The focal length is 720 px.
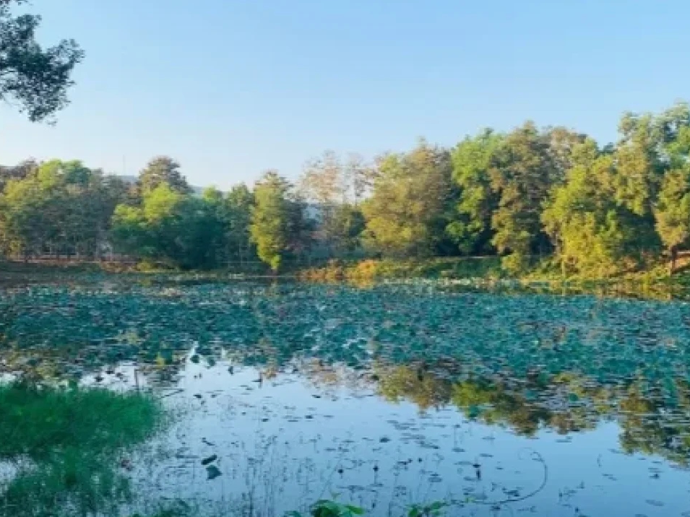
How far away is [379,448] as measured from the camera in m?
6.93

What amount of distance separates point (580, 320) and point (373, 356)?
22.8ft

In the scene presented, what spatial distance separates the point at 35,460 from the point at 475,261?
127ft

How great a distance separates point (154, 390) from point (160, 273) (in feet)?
124

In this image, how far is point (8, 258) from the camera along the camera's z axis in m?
50.3

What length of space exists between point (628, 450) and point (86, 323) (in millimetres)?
12045

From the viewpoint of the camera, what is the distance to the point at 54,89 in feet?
38.3

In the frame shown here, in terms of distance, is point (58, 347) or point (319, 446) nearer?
point (319, 446)

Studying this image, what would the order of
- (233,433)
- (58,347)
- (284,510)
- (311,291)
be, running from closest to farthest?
(284,510) < (233,433) < (58,347) < (311,291)

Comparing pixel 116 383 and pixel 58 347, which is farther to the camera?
pixel 58 347

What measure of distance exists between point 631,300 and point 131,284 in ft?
68.5

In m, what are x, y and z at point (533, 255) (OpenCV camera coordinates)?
(11.09, -0.19, 42.52)

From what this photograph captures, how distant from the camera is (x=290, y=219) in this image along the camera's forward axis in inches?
1813

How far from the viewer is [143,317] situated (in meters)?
17.4

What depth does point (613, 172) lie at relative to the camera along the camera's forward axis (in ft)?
123

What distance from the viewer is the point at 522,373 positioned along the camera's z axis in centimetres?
1053

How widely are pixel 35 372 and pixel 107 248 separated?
45659 millimetres

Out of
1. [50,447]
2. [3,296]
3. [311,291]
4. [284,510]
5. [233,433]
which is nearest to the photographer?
[284,510]

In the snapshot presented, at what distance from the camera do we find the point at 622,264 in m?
36.2

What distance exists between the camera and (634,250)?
118 ft

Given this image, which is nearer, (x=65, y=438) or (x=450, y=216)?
(x=65, y=438)

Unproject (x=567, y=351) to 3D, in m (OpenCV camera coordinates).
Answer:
(3.77, 1.57, 12.26)

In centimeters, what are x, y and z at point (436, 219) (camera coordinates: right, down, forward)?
(559, -242, 4445)
